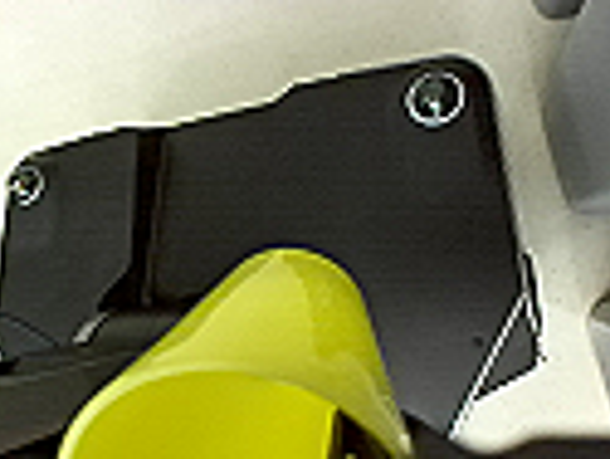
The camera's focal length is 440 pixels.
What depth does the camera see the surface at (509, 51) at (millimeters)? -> 529 millimeters
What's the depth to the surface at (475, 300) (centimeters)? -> 39.1 centimeters
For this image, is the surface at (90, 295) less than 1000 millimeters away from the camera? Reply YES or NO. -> YES
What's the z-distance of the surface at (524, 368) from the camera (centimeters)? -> 39.8 centimeters
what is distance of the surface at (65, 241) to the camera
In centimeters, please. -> 57.6 centimeters
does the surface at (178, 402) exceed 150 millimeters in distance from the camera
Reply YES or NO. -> NO
